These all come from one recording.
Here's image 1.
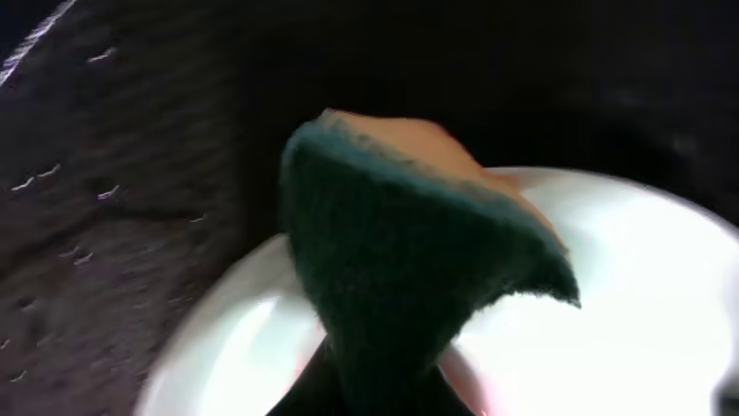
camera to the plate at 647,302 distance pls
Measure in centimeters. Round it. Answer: 11 centimeters.
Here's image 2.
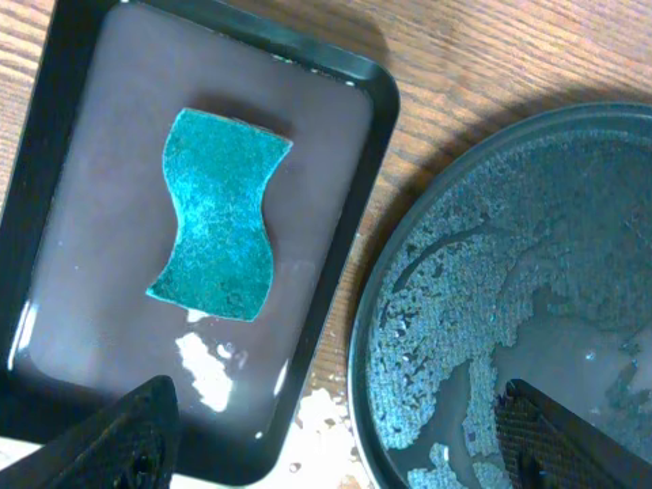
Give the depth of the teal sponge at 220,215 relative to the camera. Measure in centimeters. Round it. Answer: 26 centimeters.
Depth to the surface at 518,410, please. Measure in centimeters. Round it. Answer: 8 centimeters.
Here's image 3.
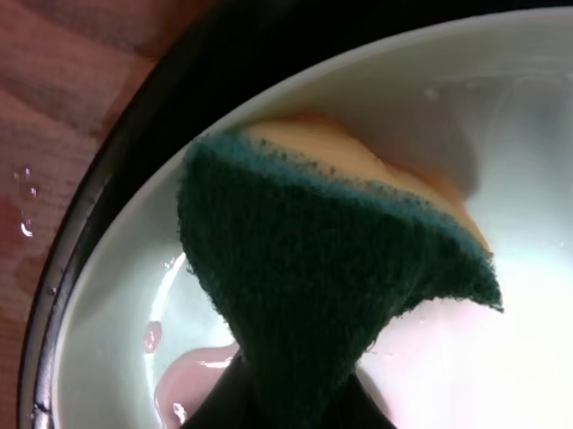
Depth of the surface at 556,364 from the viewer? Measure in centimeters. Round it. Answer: 11 centimeters.
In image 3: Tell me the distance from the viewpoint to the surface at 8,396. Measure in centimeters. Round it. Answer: 12 centimeters.
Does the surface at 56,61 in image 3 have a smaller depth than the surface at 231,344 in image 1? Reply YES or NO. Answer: YES.
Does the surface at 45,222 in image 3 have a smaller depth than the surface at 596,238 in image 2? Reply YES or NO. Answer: YES.
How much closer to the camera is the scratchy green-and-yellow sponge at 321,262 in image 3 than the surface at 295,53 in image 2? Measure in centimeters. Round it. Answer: 21 centimeters.
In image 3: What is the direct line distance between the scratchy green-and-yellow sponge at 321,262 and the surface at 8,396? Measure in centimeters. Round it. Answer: 11 centimeters.
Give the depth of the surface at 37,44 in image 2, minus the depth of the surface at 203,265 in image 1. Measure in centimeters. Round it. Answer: 16 centimeters.
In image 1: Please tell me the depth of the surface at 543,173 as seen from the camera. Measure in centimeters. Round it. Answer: 10 centimeters.
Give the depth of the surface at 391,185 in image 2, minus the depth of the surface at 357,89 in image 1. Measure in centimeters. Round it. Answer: 21 centimeters.
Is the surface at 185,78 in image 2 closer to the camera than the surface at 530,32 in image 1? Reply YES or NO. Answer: NO.
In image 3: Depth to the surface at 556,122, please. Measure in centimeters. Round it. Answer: 8 centimeters.
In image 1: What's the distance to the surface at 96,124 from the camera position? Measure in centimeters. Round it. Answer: 9 centimeters.
